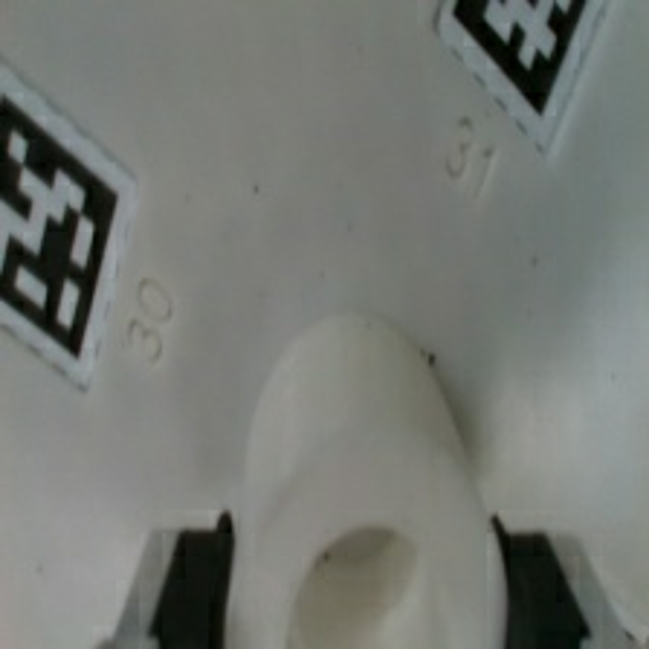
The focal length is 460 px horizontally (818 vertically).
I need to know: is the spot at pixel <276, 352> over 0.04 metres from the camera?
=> yes
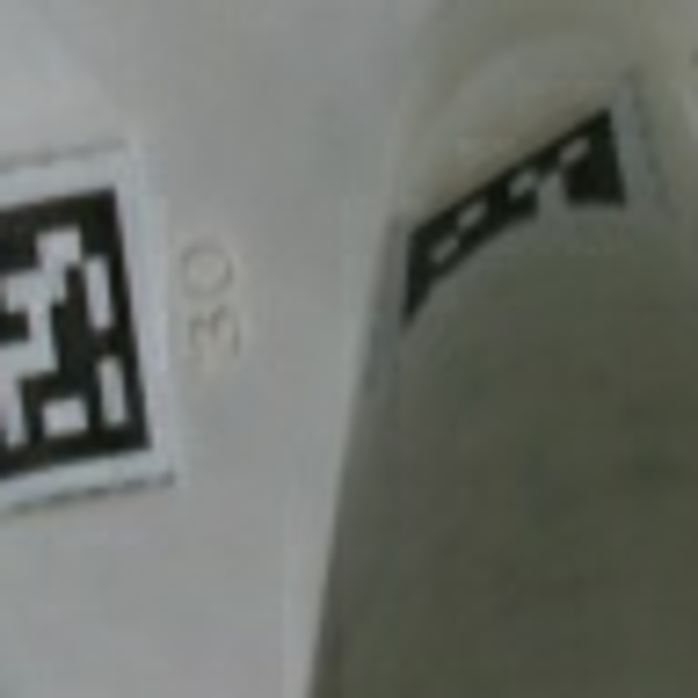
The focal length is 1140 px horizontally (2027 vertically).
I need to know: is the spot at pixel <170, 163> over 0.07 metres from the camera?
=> yes
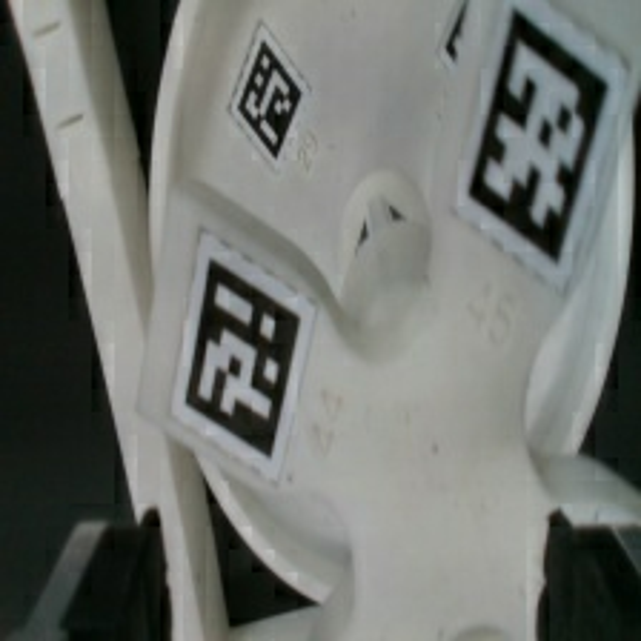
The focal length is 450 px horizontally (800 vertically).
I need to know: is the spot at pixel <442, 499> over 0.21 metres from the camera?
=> no
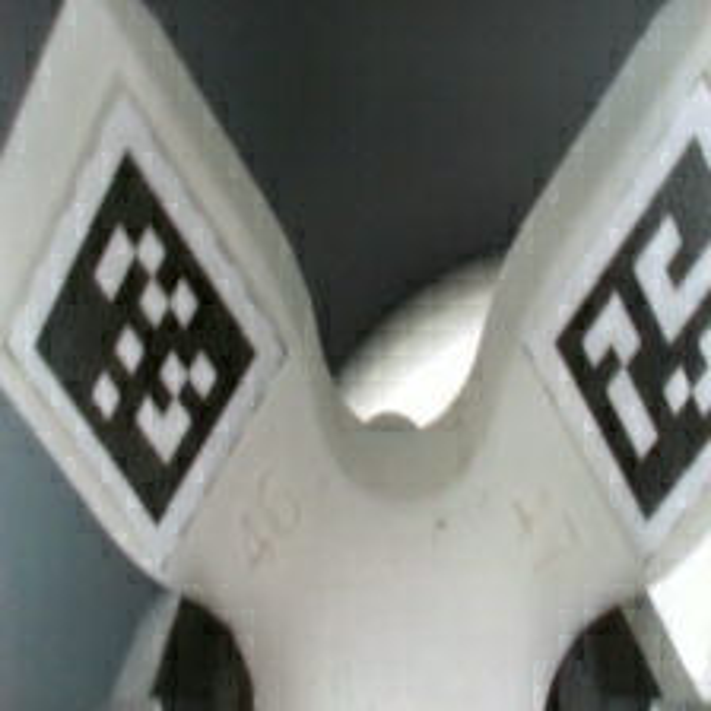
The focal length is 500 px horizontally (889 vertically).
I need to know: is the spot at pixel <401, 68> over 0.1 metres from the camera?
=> yes
